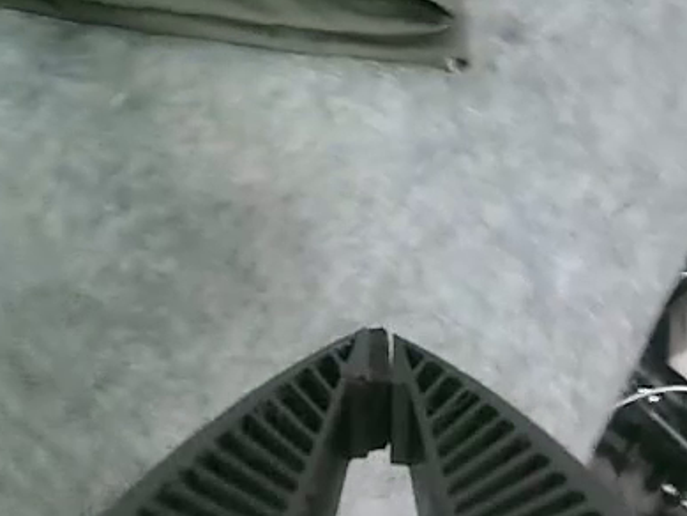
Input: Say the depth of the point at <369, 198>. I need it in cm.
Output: Around 23.8 centimetres.
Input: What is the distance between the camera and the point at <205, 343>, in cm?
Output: 21.6 centimetres from the camera.
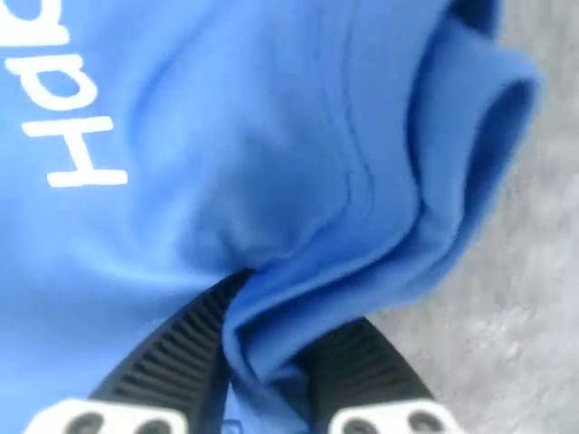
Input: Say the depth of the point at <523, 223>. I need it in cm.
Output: Around 11.5 centimetres.
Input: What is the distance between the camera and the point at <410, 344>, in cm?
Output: 13.7 centimetres from the camera.
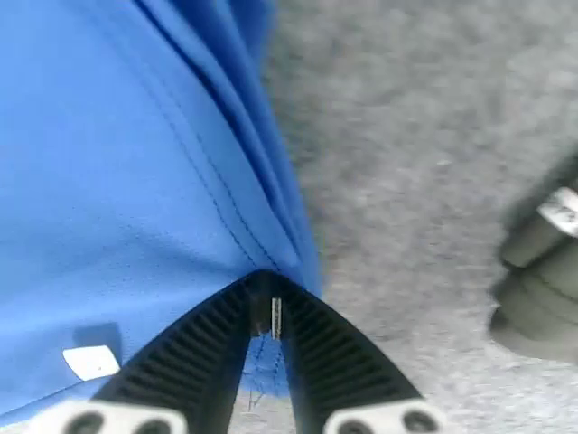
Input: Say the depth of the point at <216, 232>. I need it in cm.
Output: Around 13.4 centimetres.
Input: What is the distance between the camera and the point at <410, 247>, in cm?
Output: 14.2 centimetres from the camera.
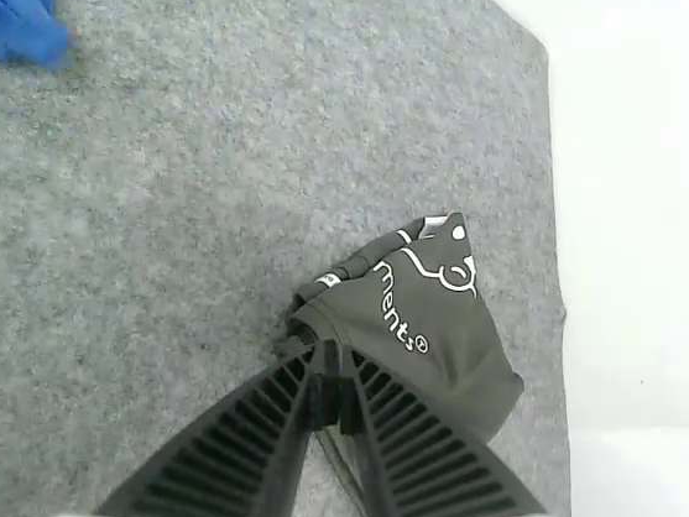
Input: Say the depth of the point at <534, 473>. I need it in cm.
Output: Around 41.9 centimetres.
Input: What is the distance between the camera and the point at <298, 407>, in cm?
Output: 11.1 centimetres from the camera.
